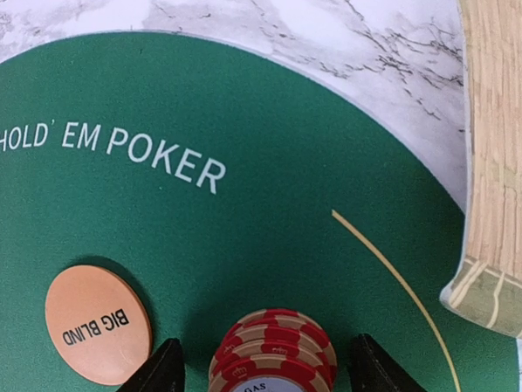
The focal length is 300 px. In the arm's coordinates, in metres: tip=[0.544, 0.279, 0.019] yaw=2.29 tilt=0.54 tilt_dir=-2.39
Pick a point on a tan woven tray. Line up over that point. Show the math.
Tan woven tray: at (508, 169)
Where the gripper would land: (268, 354)
Offset right in the image ≈ 0.080 m
Offset up in the image ≈ 0.059 m
Image right, in the arm's axes = (cos(yaw), sin(yaw)) = (cos(2.29), sin(2.29)) = (-0.659, 0.752)
Image up, in the arm's axes = (-sin(yaw), cos(yaw)) = (-0.752, -0.659)
Move = offset right * image right + offset up * image up = 0.080 * (-0.659, 0.752) + 0.059 * (-0.752, -0.659) = (-0.097, 0.021) m
Goal = tip + move = (0.544, 0.279) + (-0.097, 0.021) = (0.447, 0.300) m
Distance to move = sqrt((-0.097)^2 + 0.021^2) = 0.099 m
Already lined up (within 0.02 m)? 0.099 >= 0.02, so no
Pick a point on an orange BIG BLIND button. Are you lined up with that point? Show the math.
Orange BIG BLIND button: at (99, 323)
Where the gripper would land: (268, 354)
Offset right in the image ≈ -0.062 m
Offset up in the image ≈ 0.008 m
Image right, in the arm's axes = (cos(yaw), sin(yaw)) = (cos(2.29), sin(2.29)) = (-0.659, 0.752)
Image up, in the arm's axes = (-sin(yaw), cos(yaw)) = (-0.752, -0.659)
Move = offset right * image right + offset up * image up = -0.062 * (-0.659, 0.752) + 0.008 * (-0.752, -0.659) = (0.035, -0.052) m
Goal = tip + move = (0.544, 0.279) + (0.035, -0.052) = (0.579, 0.227) m
Distance to move = sqrt(0.035^2 + (-0.052)^2) = 0.063 m
Lined up (within 0.02 m)? 0.063 >= 0.02, so no
